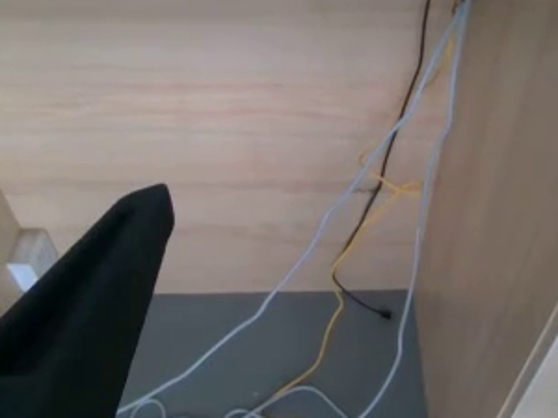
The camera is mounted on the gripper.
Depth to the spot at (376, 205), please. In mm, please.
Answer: 1084 mm.
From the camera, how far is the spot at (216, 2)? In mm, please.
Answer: 845 mm.
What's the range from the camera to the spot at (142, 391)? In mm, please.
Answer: 1180 mm.
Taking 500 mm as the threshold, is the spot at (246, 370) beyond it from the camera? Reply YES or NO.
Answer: YES.
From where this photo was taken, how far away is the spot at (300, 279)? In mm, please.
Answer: 1255 mm.
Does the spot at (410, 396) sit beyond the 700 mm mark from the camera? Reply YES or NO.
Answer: YES.
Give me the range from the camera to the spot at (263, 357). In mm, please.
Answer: 1195 mm.
